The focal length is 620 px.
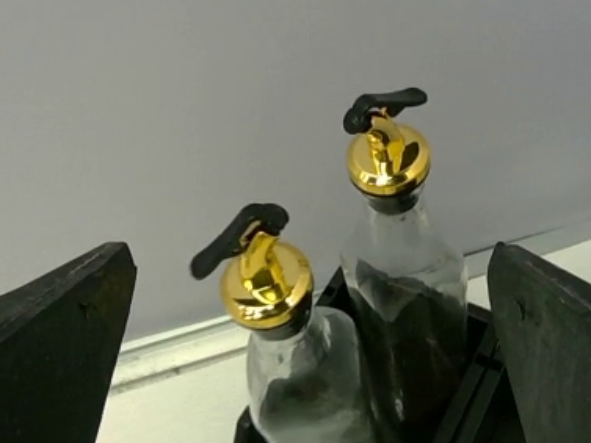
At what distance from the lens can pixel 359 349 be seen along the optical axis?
0.300m

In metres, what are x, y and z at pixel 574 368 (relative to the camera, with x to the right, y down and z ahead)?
(0.045, 0.023, 0.099)

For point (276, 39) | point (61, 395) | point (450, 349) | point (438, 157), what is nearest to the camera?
point (61, 395)

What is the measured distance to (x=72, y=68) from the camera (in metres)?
0.317

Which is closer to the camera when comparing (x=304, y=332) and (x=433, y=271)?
(x=304, y=332)

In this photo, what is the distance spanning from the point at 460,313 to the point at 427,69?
14.8cm

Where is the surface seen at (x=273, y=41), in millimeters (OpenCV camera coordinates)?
(-12, -99, 332)

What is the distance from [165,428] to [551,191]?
361mm

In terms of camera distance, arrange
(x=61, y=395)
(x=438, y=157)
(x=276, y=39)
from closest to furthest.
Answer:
(x=61, y=395) → (x=276, y=39) → (x=438, y=157)

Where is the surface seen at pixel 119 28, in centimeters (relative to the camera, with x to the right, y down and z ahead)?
(-8.8, -9.7, 30.5)

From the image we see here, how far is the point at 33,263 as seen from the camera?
0.427 metres

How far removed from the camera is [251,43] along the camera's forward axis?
33.0 cm

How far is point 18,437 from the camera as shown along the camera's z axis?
97mm

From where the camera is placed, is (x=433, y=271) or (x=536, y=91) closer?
(x=433, y=271)

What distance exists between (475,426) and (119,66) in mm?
284

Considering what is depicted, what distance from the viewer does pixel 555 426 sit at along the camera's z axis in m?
0.108

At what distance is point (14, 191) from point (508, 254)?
32.3cm

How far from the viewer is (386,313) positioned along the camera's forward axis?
1.024 feet

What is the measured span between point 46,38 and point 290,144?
0.526 ft

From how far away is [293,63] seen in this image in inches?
13.65

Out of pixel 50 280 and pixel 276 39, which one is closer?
pixel 50 280

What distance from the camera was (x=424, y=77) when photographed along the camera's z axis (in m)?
0.380

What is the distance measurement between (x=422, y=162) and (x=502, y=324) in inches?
4.94
